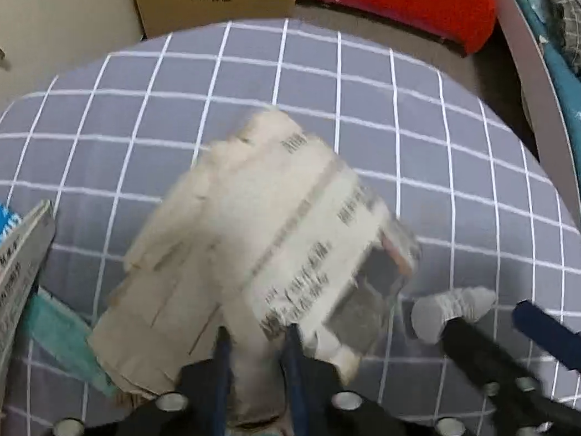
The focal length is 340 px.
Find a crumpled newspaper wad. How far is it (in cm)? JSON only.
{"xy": [252, 235], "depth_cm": 13.8}
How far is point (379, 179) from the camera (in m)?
0.18
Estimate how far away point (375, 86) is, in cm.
19.2
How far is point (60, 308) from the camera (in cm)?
15.9
